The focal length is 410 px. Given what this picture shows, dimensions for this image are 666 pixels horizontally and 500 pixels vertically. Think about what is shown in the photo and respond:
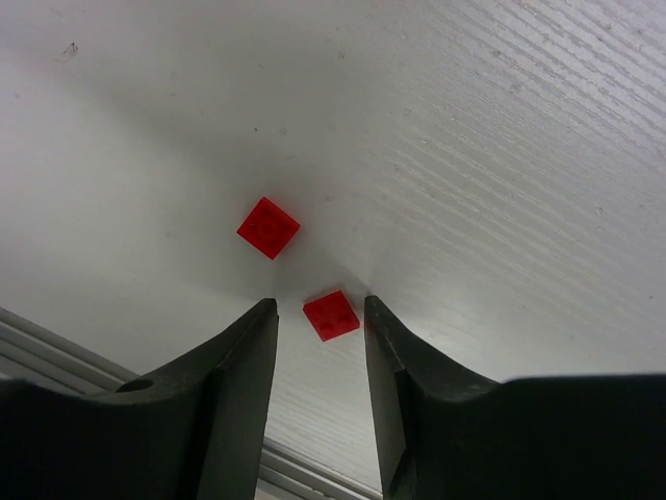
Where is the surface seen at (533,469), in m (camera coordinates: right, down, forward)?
(0.015, 0.016, 0.031)

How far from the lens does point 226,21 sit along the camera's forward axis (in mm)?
119

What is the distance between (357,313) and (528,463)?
0.121 meters

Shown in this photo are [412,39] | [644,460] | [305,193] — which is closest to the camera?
[644,460]

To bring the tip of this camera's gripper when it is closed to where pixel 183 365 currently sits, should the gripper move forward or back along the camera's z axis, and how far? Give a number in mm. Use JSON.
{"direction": "back", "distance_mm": 63}

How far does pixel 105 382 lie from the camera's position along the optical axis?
0.603 feet

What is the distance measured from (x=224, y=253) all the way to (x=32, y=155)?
7.5 centimetres

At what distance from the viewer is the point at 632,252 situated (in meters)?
0.131

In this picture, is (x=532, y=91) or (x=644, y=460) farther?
(x=532, y=91)

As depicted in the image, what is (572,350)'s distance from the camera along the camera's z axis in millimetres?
148

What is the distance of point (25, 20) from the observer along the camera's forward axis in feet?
0.410

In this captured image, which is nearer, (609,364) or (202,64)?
(202,64)

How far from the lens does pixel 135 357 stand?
0.175m

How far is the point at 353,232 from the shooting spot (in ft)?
0.460

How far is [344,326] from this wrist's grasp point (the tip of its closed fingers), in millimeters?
13

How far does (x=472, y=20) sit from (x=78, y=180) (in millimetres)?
138

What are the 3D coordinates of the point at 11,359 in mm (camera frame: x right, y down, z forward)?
(-147, 48, 185)

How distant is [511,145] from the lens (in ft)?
0.403

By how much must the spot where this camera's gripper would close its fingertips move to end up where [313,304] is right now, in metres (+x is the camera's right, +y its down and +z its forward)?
(-0.003, 0.000, 0.003)

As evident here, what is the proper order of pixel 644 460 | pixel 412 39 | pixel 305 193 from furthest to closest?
1. pixel 305 193
2. pixel 412 39
3. pixel 644 460

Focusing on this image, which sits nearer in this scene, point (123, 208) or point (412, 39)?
point (412, 39)

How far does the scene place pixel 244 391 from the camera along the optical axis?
0.301 feet

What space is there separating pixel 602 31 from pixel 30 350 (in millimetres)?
242

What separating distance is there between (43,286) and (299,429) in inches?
4.81

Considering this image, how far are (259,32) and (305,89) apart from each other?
0.80 inches

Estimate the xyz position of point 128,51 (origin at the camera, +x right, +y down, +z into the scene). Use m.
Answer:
(-0.064, -0.062, 0.125)

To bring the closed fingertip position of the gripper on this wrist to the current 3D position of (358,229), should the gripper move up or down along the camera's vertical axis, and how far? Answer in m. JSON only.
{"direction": "up", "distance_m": 0.027}
